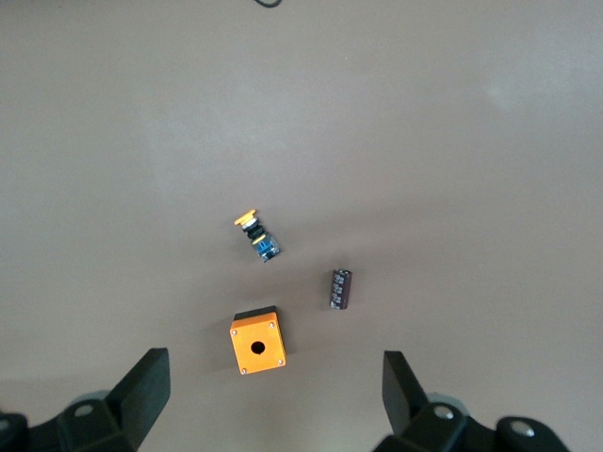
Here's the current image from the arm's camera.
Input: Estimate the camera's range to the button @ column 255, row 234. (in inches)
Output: 22.4 in
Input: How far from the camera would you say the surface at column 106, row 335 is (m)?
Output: 0.606 m
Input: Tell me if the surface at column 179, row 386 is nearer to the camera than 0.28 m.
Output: No
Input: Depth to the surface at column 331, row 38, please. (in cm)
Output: 55.6 cm
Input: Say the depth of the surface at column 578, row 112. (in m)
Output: 0.599 m
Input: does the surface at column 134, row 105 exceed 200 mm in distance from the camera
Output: Yes
